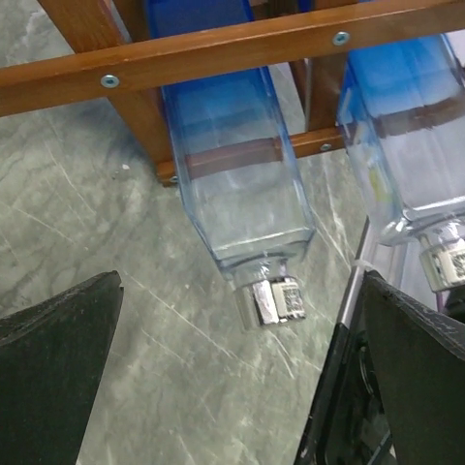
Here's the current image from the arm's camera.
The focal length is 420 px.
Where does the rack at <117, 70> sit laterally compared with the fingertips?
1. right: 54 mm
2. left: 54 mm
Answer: 2
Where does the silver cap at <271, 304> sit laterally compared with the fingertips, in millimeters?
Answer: right: 13 mm
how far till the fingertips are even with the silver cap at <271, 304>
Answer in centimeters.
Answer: 1.9 cm
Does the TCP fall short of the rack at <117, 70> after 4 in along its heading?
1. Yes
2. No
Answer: 2
